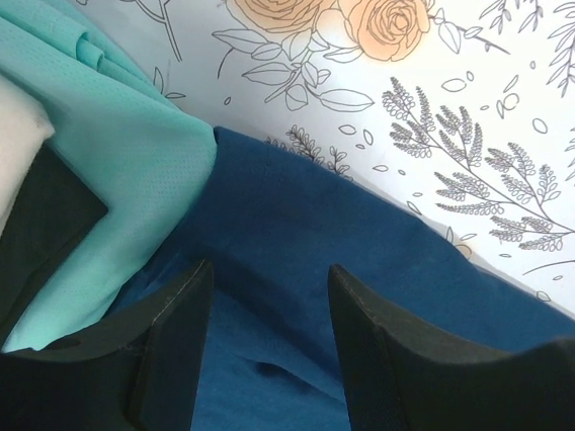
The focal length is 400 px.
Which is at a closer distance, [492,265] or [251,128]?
[251,128]

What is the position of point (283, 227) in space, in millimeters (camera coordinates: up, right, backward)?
(-5, -2, -161)

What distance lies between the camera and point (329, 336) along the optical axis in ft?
0.591

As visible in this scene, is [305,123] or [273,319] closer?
[305,123]

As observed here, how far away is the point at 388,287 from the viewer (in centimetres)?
17.7

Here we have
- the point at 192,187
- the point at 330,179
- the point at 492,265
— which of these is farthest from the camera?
the point at 492,265

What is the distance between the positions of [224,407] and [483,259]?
15.1 centimetres

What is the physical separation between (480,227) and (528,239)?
2.4 cm

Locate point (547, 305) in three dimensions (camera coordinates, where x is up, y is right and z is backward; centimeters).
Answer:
(-4.3, 12.3, -19.1)

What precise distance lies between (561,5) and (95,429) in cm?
18.3

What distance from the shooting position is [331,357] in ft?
0.602

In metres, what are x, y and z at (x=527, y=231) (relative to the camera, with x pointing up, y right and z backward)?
(-0.007, 0.106, -0.178)

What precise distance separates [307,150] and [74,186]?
89 mm

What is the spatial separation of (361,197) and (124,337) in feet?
0.364

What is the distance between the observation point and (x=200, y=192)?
14.0 centimetres

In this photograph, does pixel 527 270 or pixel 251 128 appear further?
pixel 527 270

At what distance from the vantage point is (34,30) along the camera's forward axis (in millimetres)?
112

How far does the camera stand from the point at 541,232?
0.585 feet

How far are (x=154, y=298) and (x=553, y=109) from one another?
0.525 feet

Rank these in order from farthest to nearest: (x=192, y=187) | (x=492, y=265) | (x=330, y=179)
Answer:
(x=492, y=265) > (x=330, y=179) > (x=192, y=187)

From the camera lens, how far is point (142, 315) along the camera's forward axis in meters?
0.091

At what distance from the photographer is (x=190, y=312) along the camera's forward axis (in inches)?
4.45

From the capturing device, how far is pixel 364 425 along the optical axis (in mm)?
90
